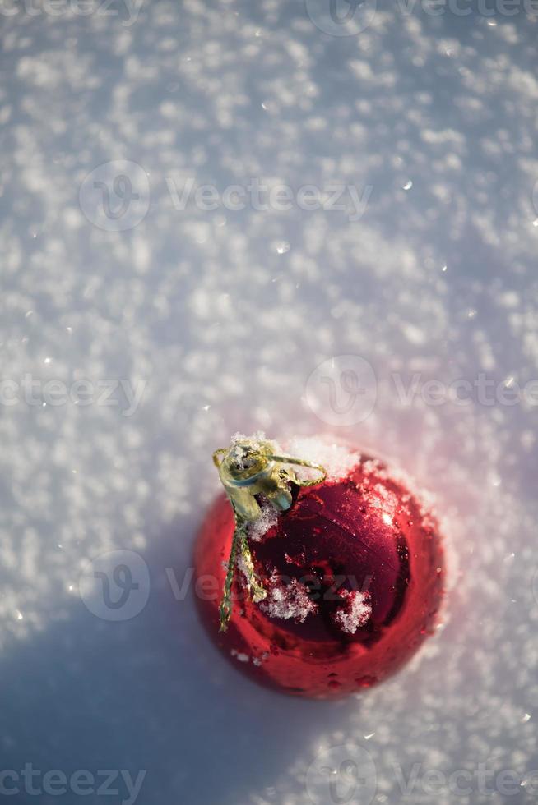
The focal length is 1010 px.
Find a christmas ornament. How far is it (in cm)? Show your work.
Location: (316, 567)
Endpoints: (234, 436), (382, 678)
Size in the image = √((382 − 234)² + (678 − 436)²) = 284 px
Real size ≈ 6.6 cm
Distance = focal length × real size / size in the image = 1010 × 6.6 / 284 = 23.5 cm
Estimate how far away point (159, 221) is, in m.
0.27
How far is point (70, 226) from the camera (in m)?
0.27
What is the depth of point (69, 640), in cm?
26.1
